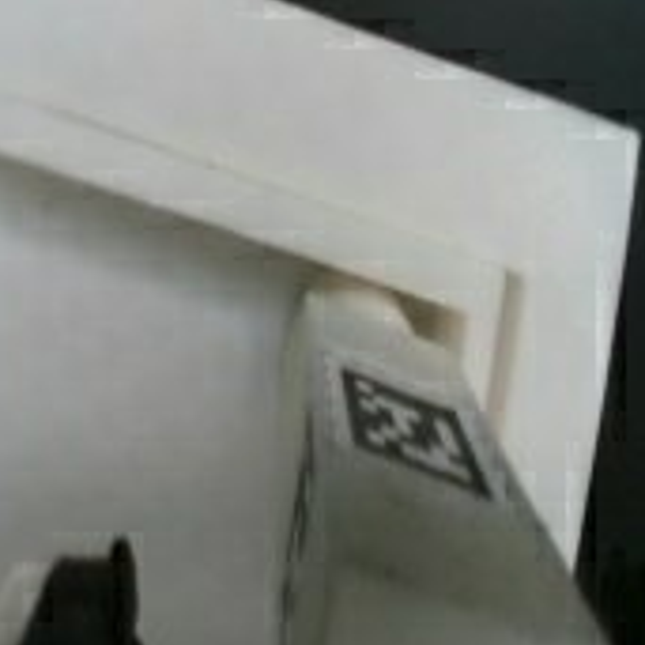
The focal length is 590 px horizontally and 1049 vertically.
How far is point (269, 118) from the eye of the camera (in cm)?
11.5

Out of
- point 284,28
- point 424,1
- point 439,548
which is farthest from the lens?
point 424,1

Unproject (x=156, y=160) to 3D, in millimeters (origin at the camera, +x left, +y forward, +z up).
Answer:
(32, 115, 18)

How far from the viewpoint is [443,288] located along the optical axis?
0.120 meters

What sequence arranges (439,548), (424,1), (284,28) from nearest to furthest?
(439,548)
(284,28)
(424,1)

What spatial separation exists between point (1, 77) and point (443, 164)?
84mm

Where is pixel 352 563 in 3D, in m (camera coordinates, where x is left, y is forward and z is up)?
(-0.003, 0.059, -0.013)

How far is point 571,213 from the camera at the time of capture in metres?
0.120

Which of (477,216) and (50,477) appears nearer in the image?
(477,216)

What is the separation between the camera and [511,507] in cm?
8.0

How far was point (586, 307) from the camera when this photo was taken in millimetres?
122

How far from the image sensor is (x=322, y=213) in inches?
4.63

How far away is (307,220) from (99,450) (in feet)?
0.224

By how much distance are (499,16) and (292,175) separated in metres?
0.061

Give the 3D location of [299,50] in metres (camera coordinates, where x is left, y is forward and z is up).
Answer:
(0.004, 0.113, 0.029)

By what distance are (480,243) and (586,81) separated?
4.8 cm

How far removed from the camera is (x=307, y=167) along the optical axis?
0.381 ft

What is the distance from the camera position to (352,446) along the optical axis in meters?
0.078

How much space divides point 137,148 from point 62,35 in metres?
0.018

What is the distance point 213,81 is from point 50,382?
0.066m

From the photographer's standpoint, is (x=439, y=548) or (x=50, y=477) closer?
(x=439, y=548)

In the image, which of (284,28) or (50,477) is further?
(50,477)

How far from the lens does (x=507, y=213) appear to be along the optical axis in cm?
11.9
